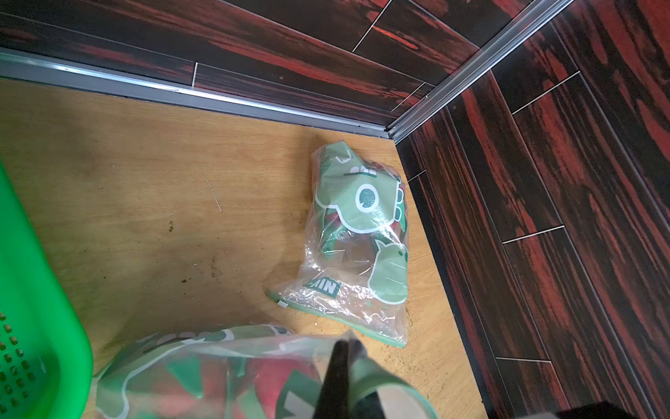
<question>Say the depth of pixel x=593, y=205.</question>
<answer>Approximately 41.4 centimetres.</answer>
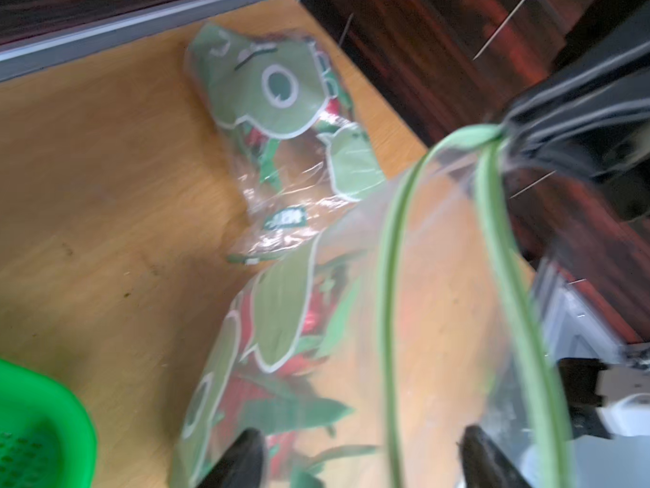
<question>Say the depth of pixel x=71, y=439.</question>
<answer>Approximately 22.6 centimetres.</answer>
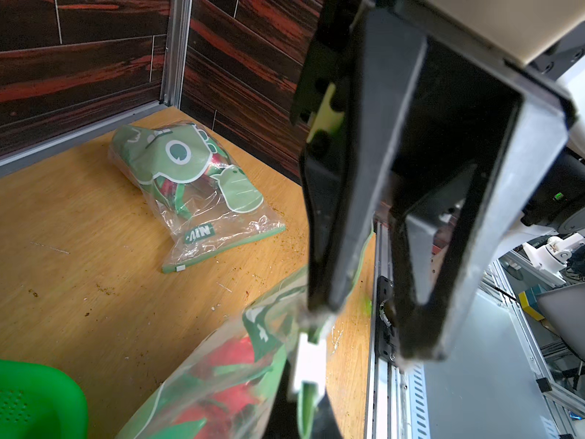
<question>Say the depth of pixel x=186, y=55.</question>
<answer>Approximately 67.4 centimetres.</answer>
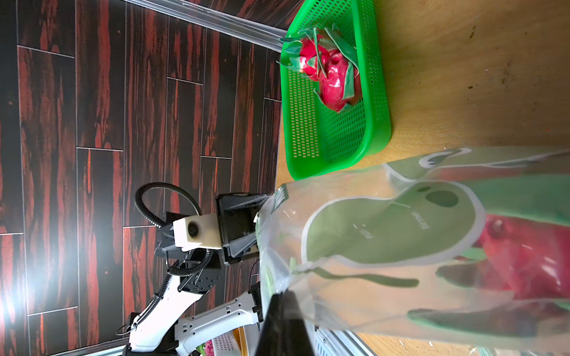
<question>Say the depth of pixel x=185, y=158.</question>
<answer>Approximately 75.9 centimetres.</answer>
